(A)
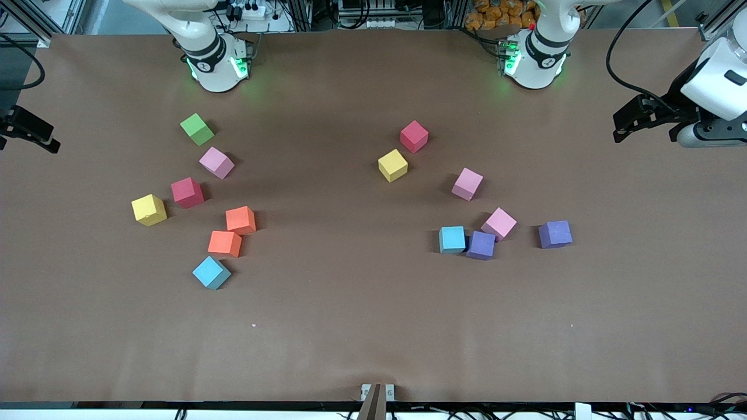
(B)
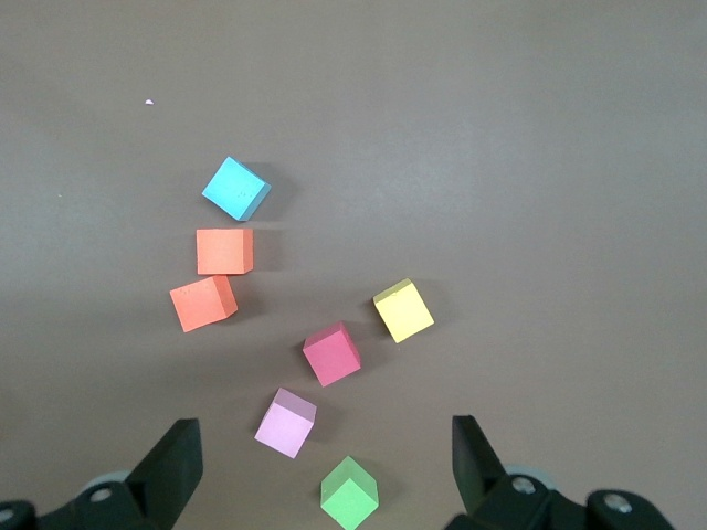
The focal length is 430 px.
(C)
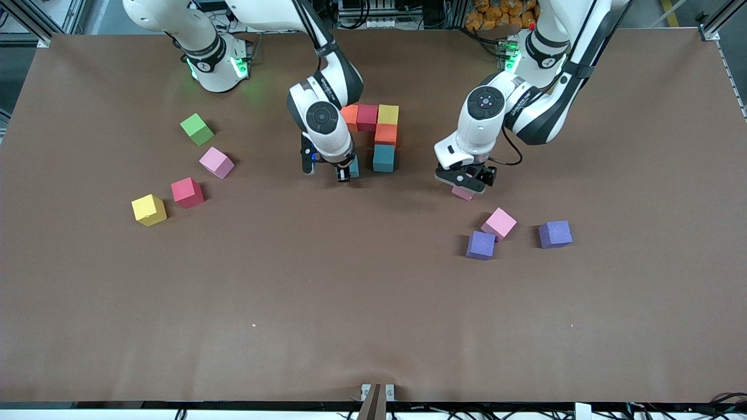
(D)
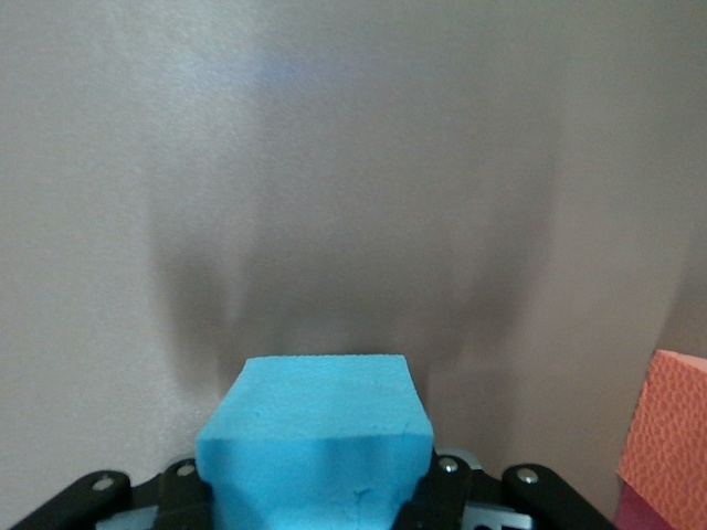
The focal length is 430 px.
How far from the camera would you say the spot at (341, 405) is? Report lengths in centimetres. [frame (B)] 64.5 cm
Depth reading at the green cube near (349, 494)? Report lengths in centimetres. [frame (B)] 59.8 cm
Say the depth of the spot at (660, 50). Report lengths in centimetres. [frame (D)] 16.0 cm
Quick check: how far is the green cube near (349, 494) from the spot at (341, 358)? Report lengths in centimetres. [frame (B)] 19.8 cm
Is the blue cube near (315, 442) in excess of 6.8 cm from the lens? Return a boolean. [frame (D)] true
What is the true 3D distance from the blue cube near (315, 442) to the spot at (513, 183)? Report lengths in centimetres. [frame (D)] 11.7 cm
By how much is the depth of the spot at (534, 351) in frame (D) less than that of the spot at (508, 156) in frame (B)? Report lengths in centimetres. 43.9 cm
